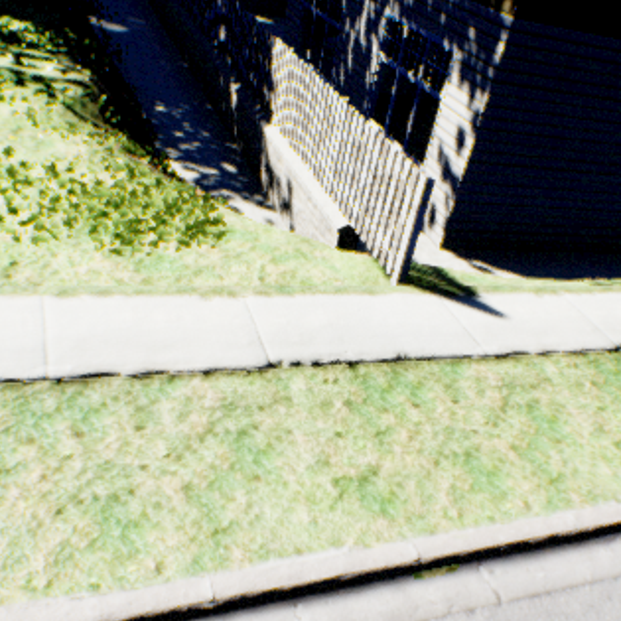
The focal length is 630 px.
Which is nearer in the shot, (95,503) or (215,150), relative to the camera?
(95,503)

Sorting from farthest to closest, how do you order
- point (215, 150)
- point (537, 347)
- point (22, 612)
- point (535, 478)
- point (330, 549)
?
1. point (215, 150)
2. point (537, 347)
3. point (535, 478)
4. point (330, 549)
5. point (22, 612)

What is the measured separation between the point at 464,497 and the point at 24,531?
293cm

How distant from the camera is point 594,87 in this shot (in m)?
10.2

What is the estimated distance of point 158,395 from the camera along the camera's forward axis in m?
4.87

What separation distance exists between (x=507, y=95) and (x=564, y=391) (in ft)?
18.2

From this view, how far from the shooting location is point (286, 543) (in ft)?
12.7

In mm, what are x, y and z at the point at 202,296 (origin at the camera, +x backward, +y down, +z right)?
(-6216, -89, -1028)

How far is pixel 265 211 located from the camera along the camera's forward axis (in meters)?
10.9

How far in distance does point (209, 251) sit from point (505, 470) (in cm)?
409

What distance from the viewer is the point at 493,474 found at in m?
4.72

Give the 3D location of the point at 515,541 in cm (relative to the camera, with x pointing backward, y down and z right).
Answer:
(-418, 163, 144)

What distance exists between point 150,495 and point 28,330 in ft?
6.80

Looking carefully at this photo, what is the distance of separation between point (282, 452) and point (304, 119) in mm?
6671

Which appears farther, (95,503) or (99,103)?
(99,103)

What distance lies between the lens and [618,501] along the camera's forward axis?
469cm

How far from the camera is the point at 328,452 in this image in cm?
463

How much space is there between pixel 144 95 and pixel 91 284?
10064 mm

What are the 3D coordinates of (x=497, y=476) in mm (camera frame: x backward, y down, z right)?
(-4714, 1305, 1466)

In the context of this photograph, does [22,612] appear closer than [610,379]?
Yes

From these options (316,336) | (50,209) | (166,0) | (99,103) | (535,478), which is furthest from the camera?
(166,0)

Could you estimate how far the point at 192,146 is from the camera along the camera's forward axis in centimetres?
1292

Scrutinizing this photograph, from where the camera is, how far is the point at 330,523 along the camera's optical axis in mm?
4048
